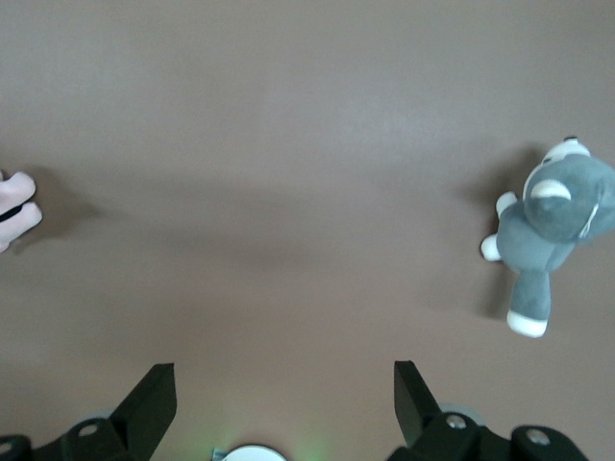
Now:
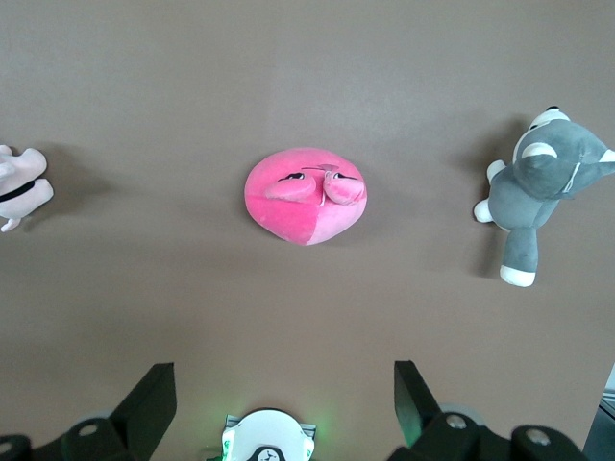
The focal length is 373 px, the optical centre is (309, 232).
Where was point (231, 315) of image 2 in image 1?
[218, 346]
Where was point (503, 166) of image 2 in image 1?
[513, 200]
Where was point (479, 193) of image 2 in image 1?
[487, 227]
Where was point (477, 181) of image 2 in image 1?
[485, 215]
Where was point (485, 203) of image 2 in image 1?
[493, 239]
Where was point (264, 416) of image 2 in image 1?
[251, 453]
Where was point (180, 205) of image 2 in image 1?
[167, 231]
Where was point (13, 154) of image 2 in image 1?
[4, 178]
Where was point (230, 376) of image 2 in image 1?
[217, 408]
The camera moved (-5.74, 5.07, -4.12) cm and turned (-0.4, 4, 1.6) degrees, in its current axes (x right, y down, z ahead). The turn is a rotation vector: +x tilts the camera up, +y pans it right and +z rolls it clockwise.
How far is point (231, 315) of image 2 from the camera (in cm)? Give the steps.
In image 1: (218, 346)
Lens distortion: small
Without the rotation = (218, 346) rotated by (0.4, -4, -1.6) degrees = (193, 348)
Parallax in x = 193 - 231 = -38 px
Pixels from centre = 193 - 309 = -116 px
Depth = (focal length * move right - pixels from centre * move ahead) / parallax = (373 * (-5.74) - (-116) * (-4.12)) / (-38) = (-2141.02 - 477.92) / (-38) = -2618.94 / (-38) = 68.9 cm
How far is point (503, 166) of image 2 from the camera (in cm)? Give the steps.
In image 1: (513, 200)
Lens distortion: small
Without the rotation = (513, 200) rotated by (0.4, -4, -1.6) degrees = (480, 193)
Parallax in y = 193 - 166 = 27 px
Pixels from centre = 193 - 232 = -39 px
Depth = (focal length * move down - pixels from centre * move ahead) / parallax = (373 * 5.07 - (-39) * (-4.12)) / 27 = (1891.11 - 160.68) / 27 = 1730.43 / 27 = 64.1 cm
